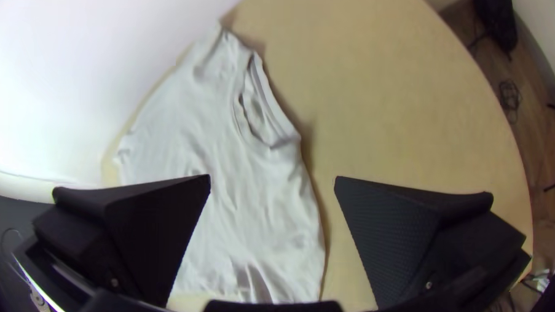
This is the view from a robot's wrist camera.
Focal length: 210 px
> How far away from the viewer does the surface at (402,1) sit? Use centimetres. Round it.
In camera coordinates, the surface at (402,1) has a depth of 22 cm.
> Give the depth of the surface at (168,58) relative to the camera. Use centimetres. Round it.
The surface at (168,58) sits 47 cm from the camera.
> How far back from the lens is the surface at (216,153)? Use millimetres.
The distance from the camera to the surface at (216,153) is 375 mm.
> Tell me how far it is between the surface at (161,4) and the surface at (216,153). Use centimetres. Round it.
The actual distance between the surface at (161,4) and the surface at (216,153) is close to 36 cm.
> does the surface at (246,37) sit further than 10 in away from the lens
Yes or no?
Yes
